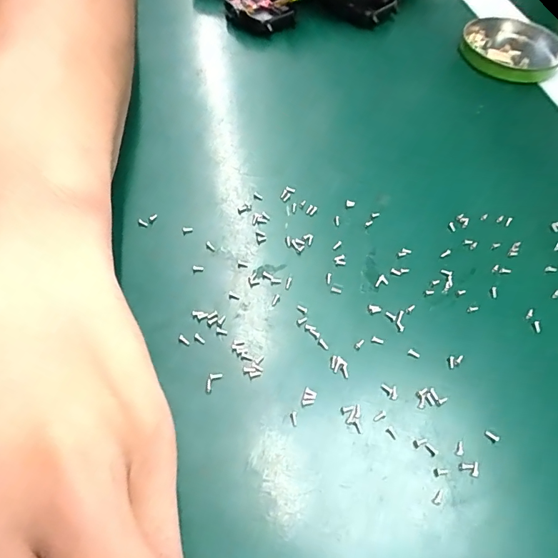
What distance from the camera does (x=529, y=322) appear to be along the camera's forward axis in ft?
0.58

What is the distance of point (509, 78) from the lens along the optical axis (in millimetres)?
276

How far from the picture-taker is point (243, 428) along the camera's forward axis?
0.18 metres

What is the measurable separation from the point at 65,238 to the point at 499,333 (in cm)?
16.1

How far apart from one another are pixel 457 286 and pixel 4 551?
16.8 centimetres

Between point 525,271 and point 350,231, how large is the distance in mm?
79

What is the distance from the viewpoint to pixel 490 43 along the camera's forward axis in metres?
0.30

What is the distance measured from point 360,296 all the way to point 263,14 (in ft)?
0.75

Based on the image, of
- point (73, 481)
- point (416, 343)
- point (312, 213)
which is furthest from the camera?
point (312, 213)

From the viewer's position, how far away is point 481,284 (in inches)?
7.30

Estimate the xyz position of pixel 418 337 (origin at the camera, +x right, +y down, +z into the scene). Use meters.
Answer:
(0.055, 0.023, 0.171)

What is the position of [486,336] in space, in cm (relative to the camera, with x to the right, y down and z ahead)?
(8.3, 2.3, 17.4)

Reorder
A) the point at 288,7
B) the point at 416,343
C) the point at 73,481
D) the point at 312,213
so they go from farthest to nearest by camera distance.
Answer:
the point at 288,7, the point at 312,213, the point at 416,343, the point at 73,481

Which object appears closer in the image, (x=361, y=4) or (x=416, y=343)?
(x=416, y=343)

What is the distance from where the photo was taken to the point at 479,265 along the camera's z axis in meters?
0.19

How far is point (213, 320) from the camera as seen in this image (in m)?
0.17

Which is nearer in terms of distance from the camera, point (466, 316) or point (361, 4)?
point (466, 316)

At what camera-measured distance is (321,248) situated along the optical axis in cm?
19.4

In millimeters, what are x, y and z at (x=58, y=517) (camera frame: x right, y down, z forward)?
(-39, 42, 79)

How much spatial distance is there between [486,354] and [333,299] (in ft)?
0.21

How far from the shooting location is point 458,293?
182 millimetres

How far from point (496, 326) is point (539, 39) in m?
0.24

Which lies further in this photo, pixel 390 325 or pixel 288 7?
pixel 288 7
